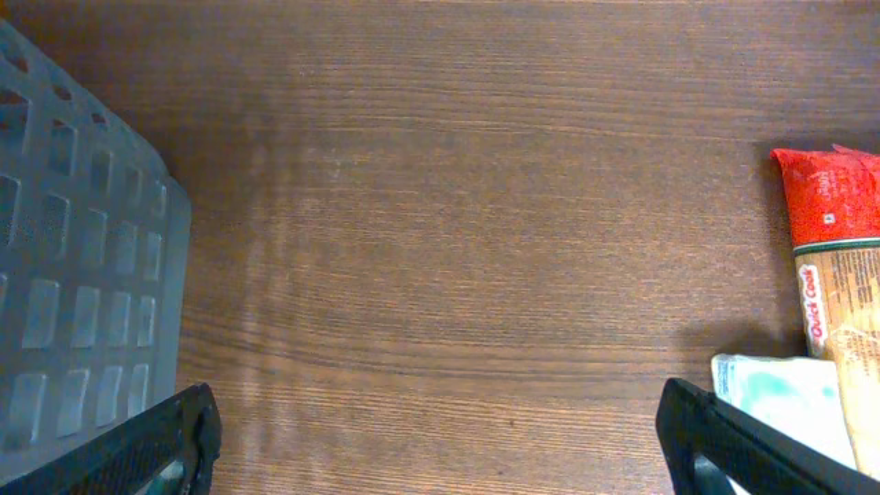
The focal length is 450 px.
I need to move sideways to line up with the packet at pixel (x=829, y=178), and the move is 23 cm right.
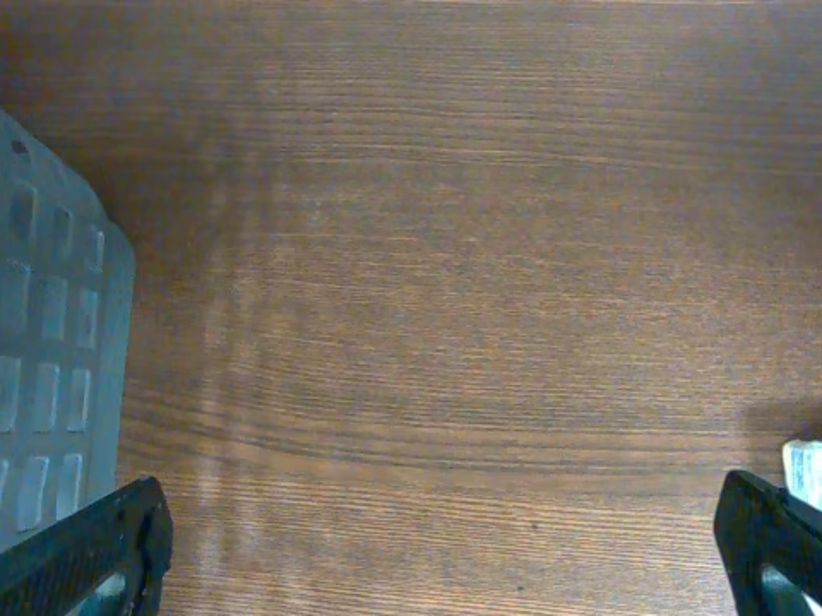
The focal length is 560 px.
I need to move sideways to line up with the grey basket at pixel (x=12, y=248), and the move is 17 cm left.
